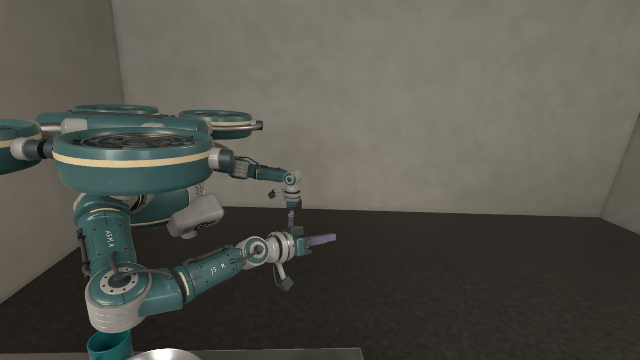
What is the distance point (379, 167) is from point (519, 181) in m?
2.230

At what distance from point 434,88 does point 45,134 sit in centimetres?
406.7

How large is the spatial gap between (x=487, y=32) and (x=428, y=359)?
3.874 metres

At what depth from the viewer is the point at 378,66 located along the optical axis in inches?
146.93

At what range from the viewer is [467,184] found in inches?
171.19

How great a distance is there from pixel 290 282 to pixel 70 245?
327.1 cm

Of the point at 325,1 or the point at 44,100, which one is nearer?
the point at 44,100

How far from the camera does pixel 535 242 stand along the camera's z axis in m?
3.700

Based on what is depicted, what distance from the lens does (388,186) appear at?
4255mm

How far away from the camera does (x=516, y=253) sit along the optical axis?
11.136 ft

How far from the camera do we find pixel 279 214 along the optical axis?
3.997m

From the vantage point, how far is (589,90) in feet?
13.305

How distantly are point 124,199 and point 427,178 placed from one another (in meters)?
4.200

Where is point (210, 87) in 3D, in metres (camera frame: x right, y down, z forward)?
(-1.395, -1.179, 3.647)

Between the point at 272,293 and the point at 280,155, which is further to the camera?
the point at 280,155

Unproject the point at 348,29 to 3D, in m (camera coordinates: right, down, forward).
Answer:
(0.356, -1.878, 3.571)

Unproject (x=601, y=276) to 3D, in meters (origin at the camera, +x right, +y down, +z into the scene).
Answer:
(2.996, 1.027, 3.045)

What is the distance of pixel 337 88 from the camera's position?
3.774 m

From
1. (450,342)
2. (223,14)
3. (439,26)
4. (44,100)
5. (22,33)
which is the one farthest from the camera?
(439,26)

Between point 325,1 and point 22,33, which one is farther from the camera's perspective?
point 325,1

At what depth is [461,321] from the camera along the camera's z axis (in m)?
2.291

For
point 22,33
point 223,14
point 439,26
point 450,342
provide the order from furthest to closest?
point 439,26 → point 223,14 → point 22,33 → point 450,342

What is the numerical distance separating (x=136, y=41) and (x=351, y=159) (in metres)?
3.050
